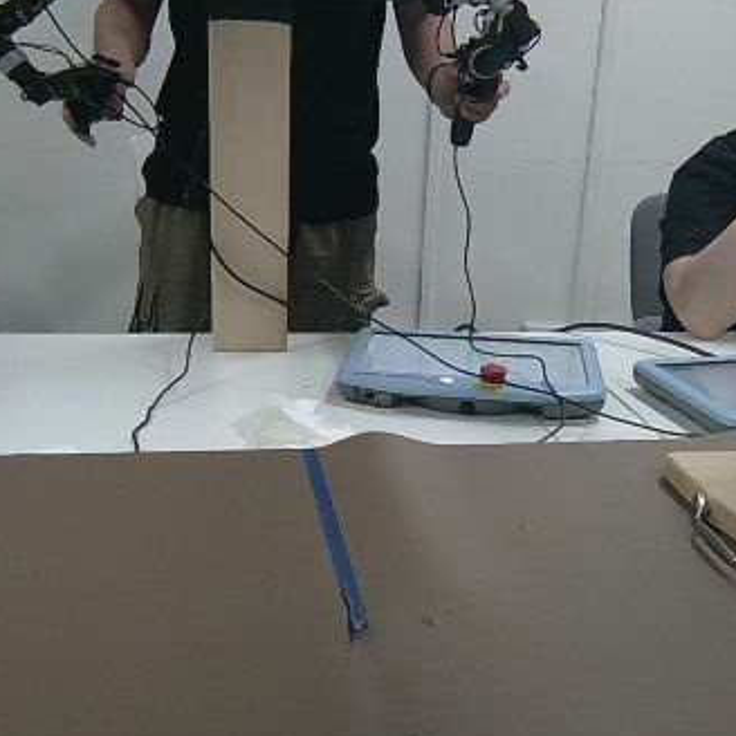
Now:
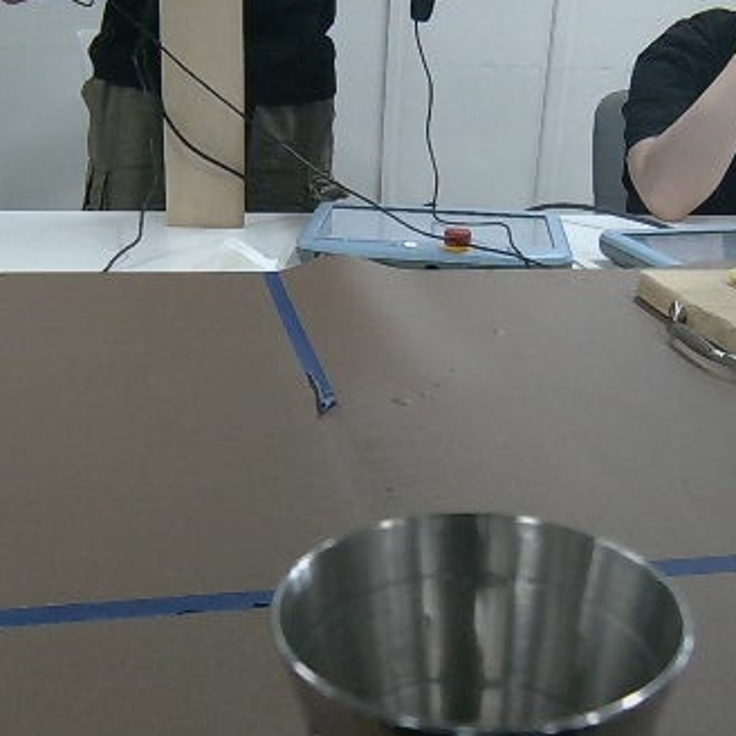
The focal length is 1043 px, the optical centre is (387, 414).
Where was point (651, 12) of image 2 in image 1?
[688, 108]
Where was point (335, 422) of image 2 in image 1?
[366, 650]
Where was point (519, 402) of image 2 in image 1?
[542, 621]
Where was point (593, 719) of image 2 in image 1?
out of view
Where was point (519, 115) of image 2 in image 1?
[558, 210]
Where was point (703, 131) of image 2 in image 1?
out of view
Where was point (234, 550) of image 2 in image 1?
out of view
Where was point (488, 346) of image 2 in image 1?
[514, 545]
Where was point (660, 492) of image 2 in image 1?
out of view
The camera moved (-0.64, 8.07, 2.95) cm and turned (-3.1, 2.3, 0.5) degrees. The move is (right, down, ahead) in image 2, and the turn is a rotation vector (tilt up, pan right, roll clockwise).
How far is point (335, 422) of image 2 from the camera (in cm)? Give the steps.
In image 1: (366, 650)
Lens distortion: small
Corrected for the turn = (366, 650) rotated by (3.1, -2.3, -0.5) degrees = (326, 592)
Parallax in y = 592 - 422 = 170 px
Pixels from centre = 592 - 414 = 178 px
Depth = (focal length * move down - pixels from centre * move ahead) / parallax = (1043 * 8.07 - 178 * 2.95) / 170 = (8417.01 - 525.1) / 170 = 7891.91 / 170 = 46.4 cm
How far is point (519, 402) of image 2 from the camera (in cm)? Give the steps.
In image 1: (542, 621)
Lens distortion: small
Corrected for the turn = (542, 621) rotated by (3.1, -2.3, -0.5) degrees = (500, 561)
Parallax in y = 561 - 402 = 159 px
Pixels from centre = 561 - 414 = 147 px
Depth = (focal length * move down - pixels from centre * move ahead) / parallax = (1043 * 8.07 - 147 * 2.95) / 159 = (8417.01 - 433.65) / 159 = 7983.36 / 159 = 50.2 cm
